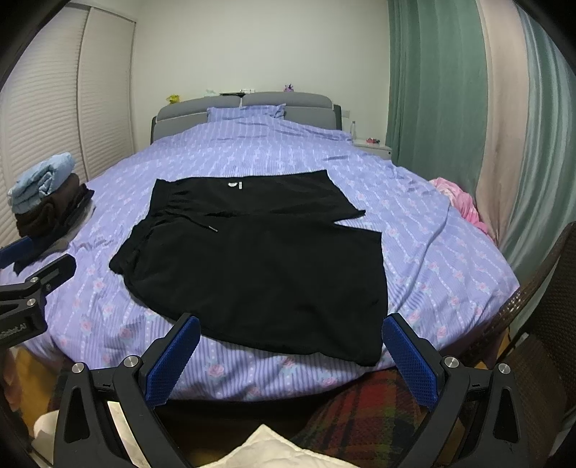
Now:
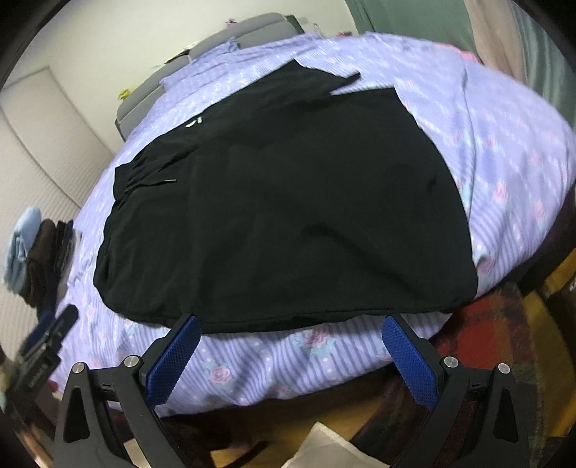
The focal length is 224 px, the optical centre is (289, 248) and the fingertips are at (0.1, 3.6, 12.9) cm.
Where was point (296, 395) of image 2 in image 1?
[259, 398]
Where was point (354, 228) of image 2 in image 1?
[325, 312]
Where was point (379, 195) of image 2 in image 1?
[343, 301]
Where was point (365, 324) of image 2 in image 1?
[315, 360]
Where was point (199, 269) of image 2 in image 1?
[229, 303]
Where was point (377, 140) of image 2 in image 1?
[354, 269]
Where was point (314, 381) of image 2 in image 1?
[277, 389]
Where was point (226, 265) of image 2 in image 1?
[247, 307]
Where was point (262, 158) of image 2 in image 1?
[284, 252]
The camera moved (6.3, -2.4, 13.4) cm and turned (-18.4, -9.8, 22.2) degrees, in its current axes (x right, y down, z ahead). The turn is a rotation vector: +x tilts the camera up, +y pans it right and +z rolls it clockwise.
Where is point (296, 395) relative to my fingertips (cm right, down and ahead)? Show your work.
In image 1: (259, 398)
Lens distortion: too large to triangulate
Estimated depth ≈ 16.7 cm
Right of the camera ≈ 0.5 cm
Down from the camera ≈ 13.1 cm
Offset = (right, down, depth) − fingertips = (0.5, 13.1, 16.7) − (0.1, 3.6, 12.9) = (0.4, 9.5, 3.8) cm
Between the fingers? no
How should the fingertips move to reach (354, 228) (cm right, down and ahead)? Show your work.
In image 1: (325, 312)
Lens distortion: too large to triangulate
Estimated depth ≈ 14.4 cm
Right of the camera = (x − centre x) × depth / focal length = (354 − 289) × 14.4 / 224 = 4.2 cm
Down from the camera = (y − centre y) × depth / focal length = (228 − 248) × 14.4 / 224 = -1.3 cm
Offset = (right, down, depth) − fingertips = (4.2, -1.3, 14.4) − (0.1, 3.6, 12.9) = (4.1, -4.9, 1.5) cm
Between the fingers? no
